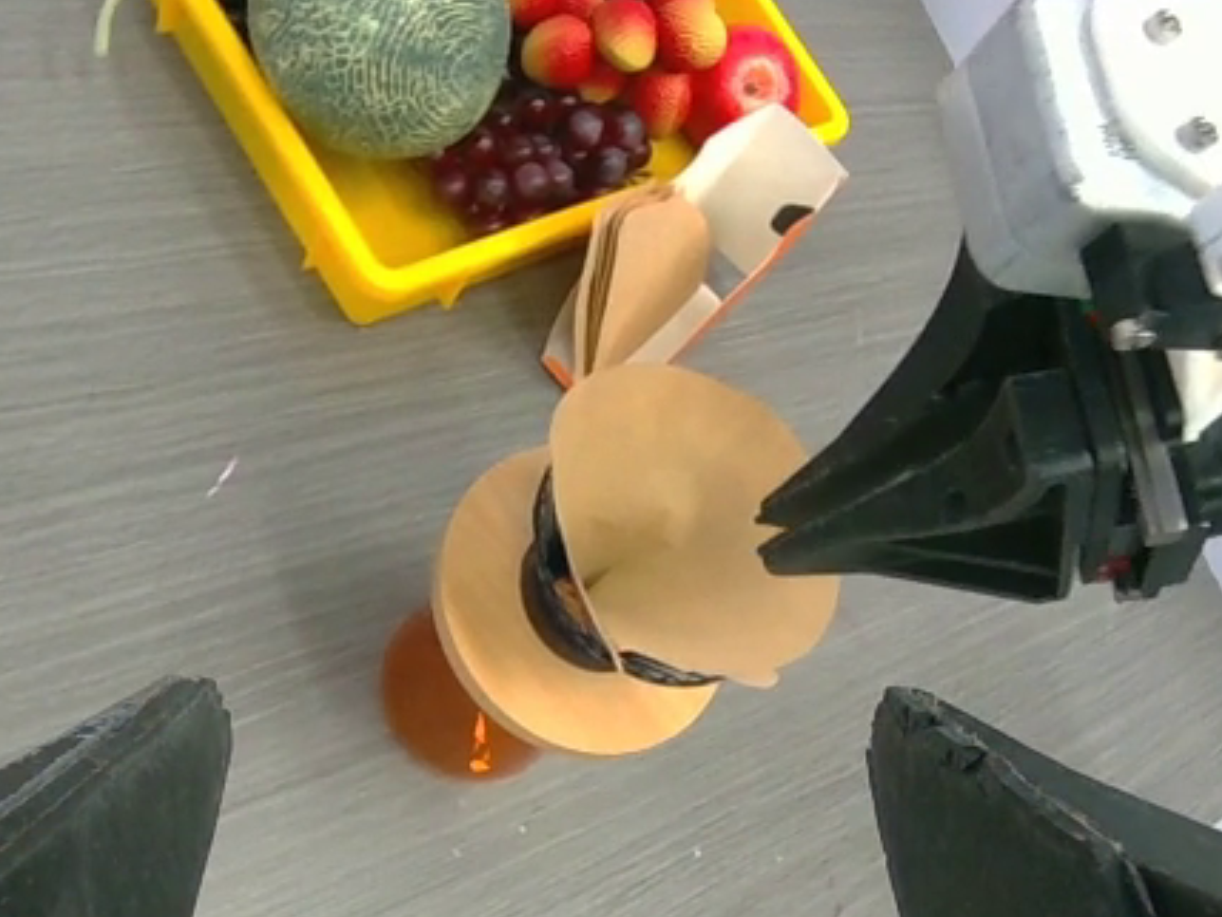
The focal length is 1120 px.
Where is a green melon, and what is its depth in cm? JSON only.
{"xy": [380, 15], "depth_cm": 47.4}
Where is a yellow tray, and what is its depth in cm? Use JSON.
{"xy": [380, 212], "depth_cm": 60.1}
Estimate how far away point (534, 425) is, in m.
0.603
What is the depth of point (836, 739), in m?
0.621
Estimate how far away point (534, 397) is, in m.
0.610
